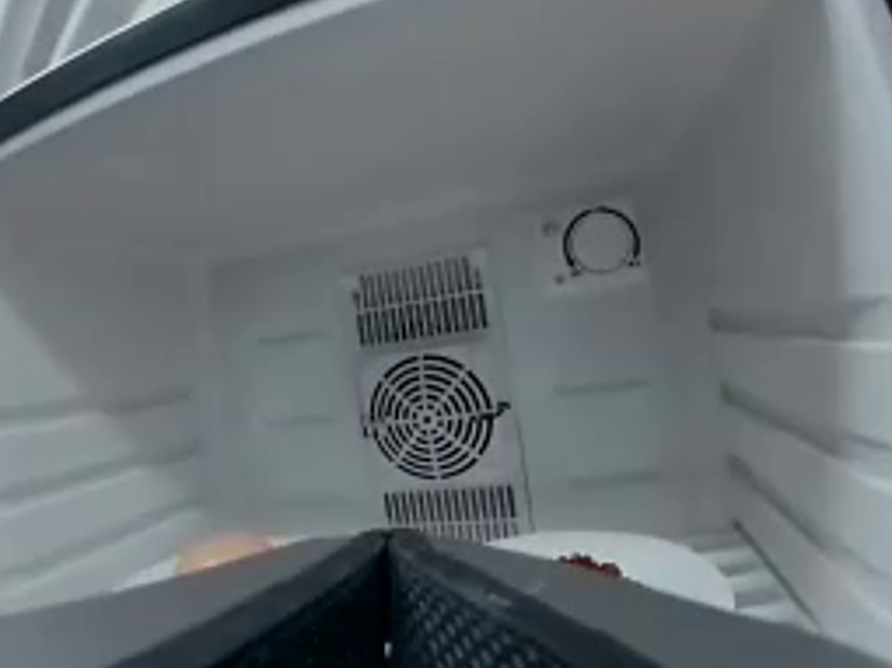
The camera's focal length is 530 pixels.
Can the hand, opened 6 centimetres, get around the round fan grille @ (435, 410)?
no
